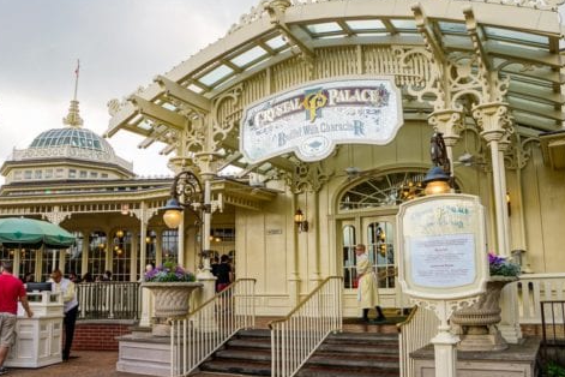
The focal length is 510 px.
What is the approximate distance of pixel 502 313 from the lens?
258 inches

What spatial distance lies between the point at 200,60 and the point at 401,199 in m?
5.56

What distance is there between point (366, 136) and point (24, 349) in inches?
270

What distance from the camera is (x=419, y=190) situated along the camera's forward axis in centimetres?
1153

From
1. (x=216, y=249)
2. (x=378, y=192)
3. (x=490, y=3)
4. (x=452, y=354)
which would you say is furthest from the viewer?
(x=216, y=249)

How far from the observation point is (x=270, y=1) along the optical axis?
27.7 ft

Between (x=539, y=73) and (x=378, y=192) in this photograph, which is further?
(x=378, y=192)

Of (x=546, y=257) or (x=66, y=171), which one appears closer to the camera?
(x=546, y=257)

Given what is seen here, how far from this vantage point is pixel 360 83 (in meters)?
8.34

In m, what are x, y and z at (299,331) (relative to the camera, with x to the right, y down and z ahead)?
(0.24, 2.07, 7.40)

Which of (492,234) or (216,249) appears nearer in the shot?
(492,234)

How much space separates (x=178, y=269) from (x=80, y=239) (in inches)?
442

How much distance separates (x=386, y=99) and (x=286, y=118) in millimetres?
1840

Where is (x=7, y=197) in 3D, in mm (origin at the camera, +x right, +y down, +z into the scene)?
(-8543, 283, 16416)

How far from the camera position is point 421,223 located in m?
4.64

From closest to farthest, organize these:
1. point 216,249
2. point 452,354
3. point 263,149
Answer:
point 452,354 → point 263,149 → point 216,249

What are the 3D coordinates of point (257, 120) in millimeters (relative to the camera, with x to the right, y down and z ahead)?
(-455, -1236, 9438)

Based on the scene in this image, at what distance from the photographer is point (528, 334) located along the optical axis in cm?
739

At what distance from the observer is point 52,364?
927 centimetres

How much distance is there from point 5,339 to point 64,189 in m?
10.8

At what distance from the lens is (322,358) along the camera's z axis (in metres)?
7.46

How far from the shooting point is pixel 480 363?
18.1ft

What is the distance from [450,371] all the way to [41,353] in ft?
24.6
